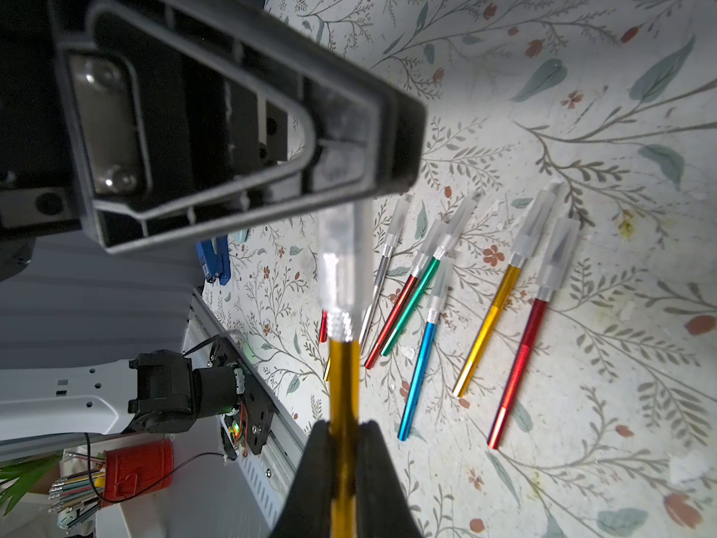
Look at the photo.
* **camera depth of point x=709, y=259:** 150 millimeters
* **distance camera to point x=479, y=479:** 213 millimeters
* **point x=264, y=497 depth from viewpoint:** 390 millimeters
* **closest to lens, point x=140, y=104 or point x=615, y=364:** point x=140, y=104
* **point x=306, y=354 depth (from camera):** 362 millimeters
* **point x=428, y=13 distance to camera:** 286 millimeters
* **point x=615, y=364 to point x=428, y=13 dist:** 301 millimeters
